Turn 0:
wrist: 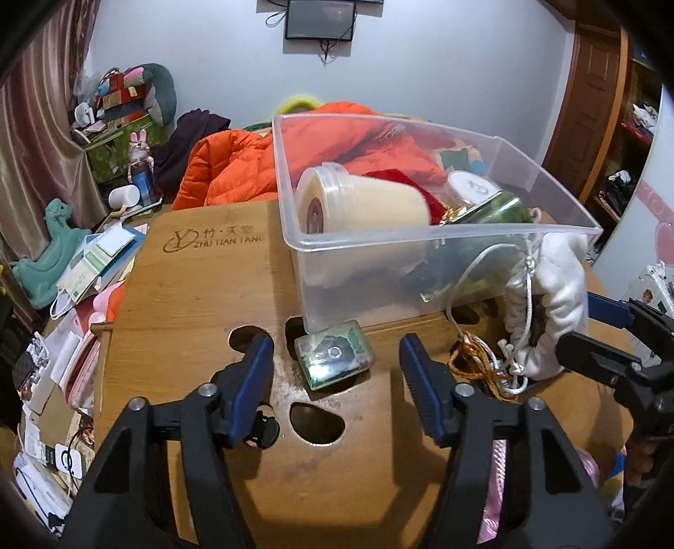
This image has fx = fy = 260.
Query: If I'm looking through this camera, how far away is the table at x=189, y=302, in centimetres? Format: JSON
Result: {"result_cm": 14.4}
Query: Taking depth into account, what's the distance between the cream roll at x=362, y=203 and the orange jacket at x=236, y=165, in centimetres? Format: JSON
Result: {"result_cm": 25.5}
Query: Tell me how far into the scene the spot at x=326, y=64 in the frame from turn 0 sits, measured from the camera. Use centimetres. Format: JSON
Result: {"result_cm": 122.1}
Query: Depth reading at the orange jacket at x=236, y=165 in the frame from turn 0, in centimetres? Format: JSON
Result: {"result_cm": 30.0}
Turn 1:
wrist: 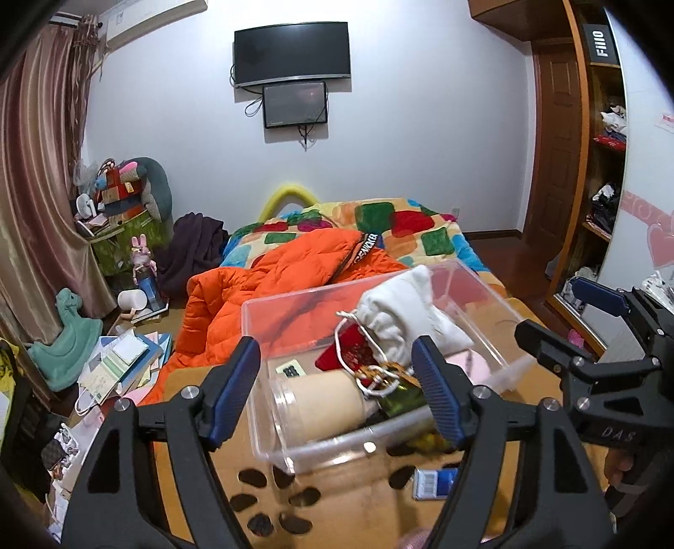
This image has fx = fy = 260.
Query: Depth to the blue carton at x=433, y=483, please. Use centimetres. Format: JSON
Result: {"result_cm": 14.7}
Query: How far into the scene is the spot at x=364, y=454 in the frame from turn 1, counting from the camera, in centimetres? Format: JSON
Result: {"result_cm": 18.2}
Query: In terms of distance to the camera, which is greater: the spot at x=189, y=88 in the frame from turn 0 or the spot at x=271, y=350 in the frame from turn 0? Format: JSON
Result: {"result": "spot at x=189, y=88 in the frame from turn 0"}
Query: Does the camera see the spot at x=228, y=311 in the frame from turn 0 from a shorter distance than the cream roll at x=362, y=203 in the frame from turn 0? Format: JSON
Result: {"result": false}
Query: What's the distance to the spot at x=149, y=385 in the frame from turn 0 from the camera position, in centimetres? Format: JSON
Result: {"result_cm": 10.6}
